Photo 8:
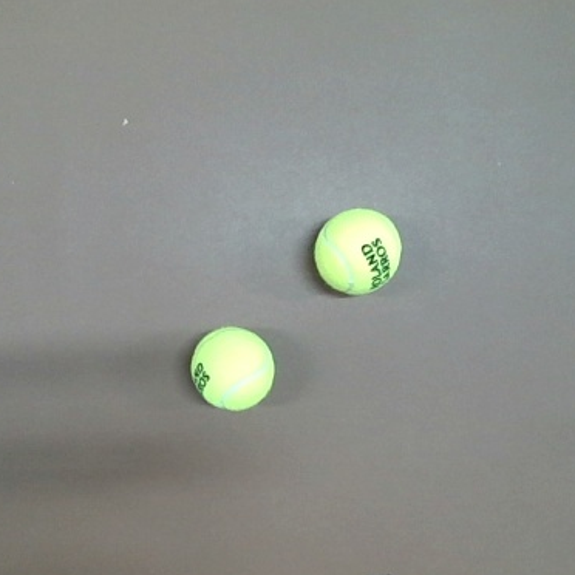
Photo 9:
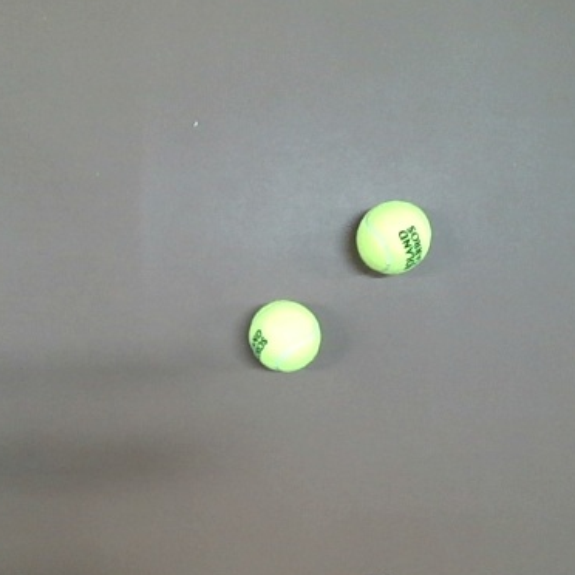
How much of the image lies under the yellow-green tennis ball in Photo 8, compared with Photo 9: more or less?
More.
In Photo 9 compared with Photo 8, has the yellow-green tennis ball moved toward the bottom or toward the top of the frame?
Toward the bottom.
